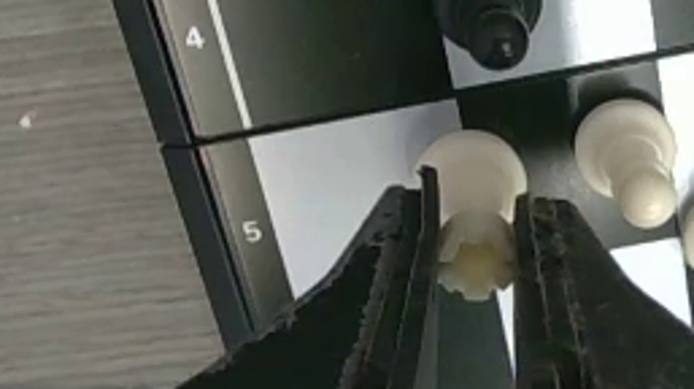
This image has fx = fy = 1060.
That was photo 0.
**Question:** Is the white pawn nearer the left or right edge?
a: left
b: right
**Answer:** b

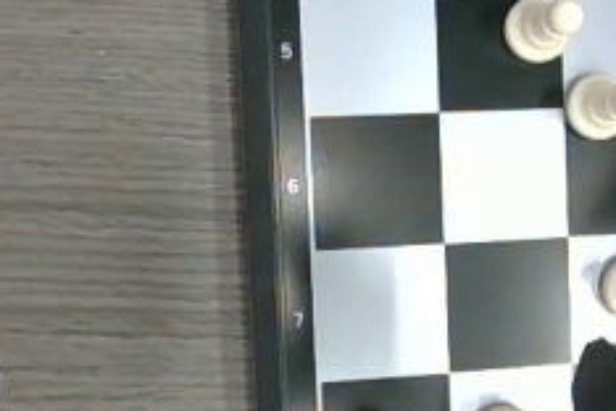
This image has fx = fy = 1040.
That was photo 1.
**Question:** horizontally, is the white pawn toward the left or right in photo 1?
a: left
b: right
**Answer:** b

